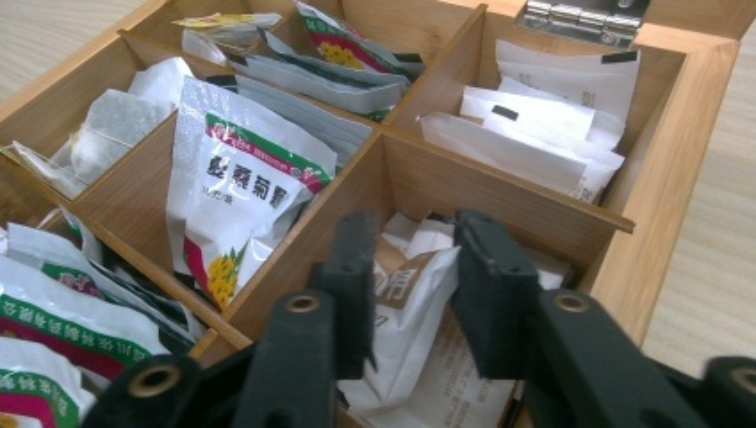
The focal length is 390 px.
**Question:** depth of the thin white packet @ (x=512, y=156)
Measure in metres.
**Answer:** about 0.11 metres

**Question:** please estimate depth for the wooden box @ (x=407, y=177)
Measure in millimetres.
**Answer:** about 127 millimetres

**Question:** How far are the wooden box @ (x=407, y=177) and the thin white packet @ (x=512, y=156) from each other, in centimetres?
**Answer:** about 3 centimetres

